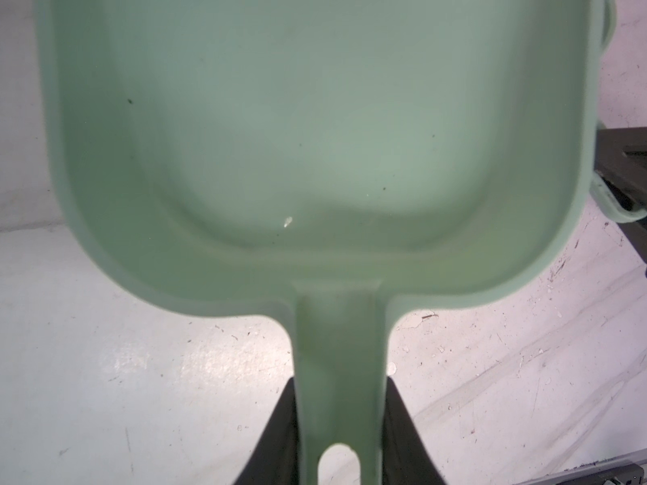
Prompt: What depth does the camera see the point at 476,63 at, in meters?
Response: 0.08 m

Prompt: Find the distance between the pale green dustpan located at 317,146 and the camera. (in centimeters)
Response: 9 cm

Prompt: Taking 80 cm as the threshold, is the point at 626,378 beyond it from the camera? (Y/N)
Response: N

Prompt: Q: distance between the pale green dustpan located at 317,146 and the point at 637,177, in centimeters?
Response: 16 cm

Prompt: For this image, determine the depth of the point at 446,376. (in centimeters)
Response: 25 cm

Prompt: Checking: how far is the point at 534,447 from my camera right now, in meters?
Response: 0.30 m

